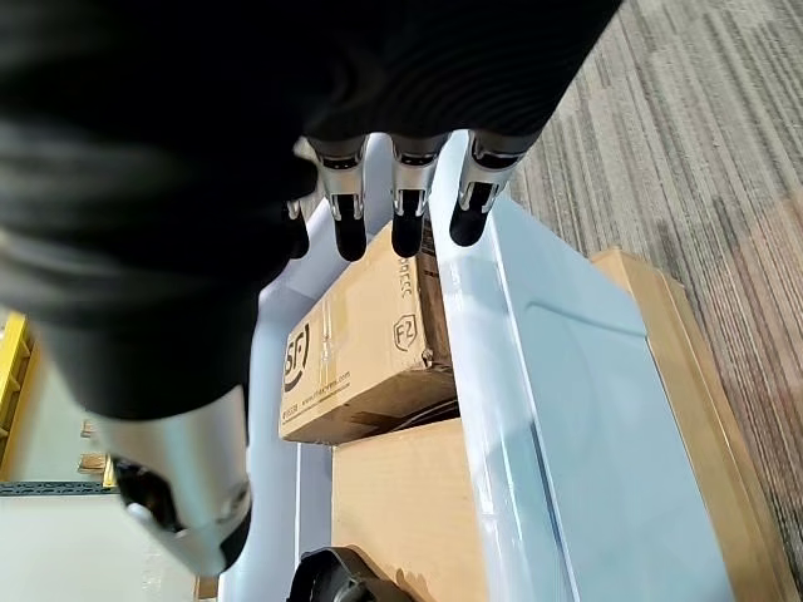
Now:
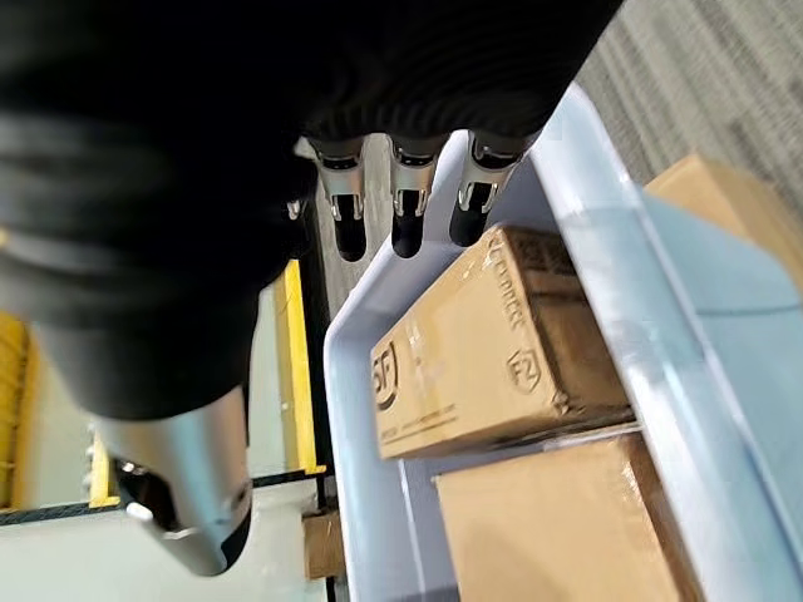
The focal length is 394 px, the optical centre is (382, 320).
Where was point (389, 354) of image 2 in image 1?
[303, 335]
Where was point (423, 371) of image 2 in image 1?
[329, 345]
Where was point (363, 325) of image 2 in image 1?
[285, 306]
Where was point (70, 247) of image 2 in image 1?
on the gripper
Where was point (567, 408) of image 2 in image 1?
[433, 362]
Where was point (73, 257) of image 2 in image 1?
on the gripper
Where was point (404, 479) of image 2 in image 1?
[302, 462]
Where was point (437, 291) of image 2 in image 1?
[350, 270]
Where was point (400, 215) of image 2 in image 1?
on the gripper
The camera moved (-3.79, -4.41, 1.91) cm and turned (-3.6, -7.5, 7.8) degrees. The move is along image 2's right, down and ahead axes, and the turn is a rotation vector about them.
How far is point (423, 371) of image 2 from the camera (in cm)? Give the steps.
Same point in image 1: (329, 345)
Lens distortion: small
Without the rotation = (329, 345) rotated by (3.6, 7.5, -7.8) degrees = (383, 324)
Shift in y = 324 - 371 = -47 px
Pixels from centre = 324 - 320 = 4 px
Depth = (focal length * move down - pixels from centre * move ahead) / shift = (394 * (-4.41) - 4 * 1.91) / (-47) = (-1737.54 - 7.64) / (-47) = -1745.18 / (-47) = 37.1 cm
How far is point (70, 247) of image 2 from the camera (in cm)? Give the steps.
Same point in image 1: it moves with the camera, so can't triangulate
Depth by eye: about 5.0 cm
